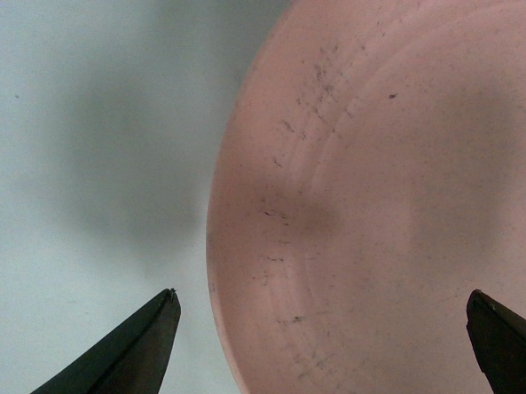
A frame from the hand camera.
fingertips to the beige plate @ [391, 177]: 3.1 centimetres right, 1.8 centimetres up, 4.2 centimetres forward
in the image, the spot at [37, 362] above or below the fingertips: below
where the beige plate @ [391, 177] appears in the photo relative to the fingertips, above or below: above
